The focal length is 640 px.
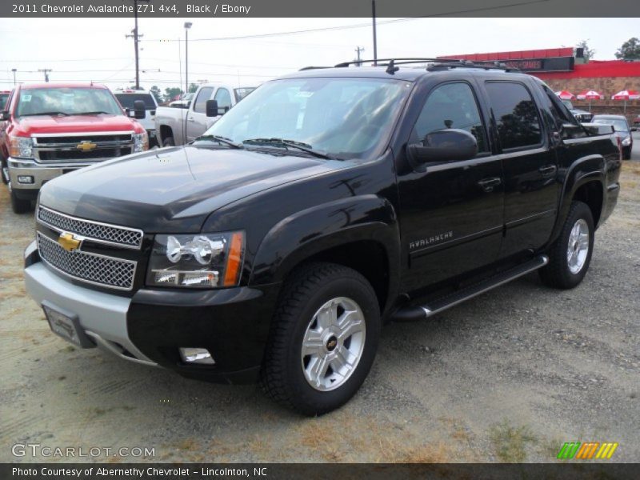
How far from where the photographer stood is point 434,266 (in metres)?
4.19

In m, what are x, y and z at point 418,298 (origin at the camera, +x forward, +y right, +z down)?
(4.24, 0.65, 0.38)

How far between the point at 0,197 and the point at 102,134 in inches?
126

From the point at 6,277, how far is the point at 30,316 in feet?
4.14

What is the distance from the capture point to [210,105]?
771 cm

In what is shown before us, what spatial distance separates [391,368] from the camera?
427cm

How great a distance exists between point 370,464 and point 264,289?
3.30ft

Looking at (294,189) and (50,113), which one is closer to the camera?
(294,189)

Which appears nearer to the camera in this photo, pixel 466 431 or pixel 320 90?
pixel 466 431

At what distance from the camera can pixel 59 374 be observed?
13.4 feet

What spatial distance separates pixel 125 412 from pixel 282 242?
4.60 feet

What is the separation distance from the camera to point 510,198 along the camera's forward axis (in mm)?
4727

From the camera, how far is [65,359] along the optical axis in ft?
14.1

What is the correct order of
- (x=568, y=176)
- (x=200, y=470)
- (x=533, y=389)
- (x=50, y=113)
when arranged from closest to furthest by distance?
1. (x=200, y=470)
2. (x=533, y=389)
3. (x=568, y=176)
4. (x=50, y=113)

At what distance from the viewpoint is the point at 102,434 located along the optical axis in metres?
3.41

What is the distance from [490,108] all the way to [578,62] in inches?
2387

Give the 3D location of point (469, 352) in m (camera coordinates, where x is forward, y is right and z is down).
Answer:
(4.55, 1.06, 0.79)

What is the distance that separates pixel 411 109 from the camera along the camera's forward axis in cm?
406

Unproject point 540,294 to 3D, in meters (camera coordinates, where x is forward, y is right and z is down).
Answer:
(5.86, 2.01, 0.50)

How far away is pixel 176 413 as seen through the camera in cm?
365

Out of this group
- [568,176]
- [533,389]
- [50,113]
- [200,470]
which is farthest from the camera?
[50,113]

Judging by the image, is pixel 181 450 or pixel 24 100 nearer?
pixel 181 450

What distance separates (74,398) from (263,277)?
1.54m
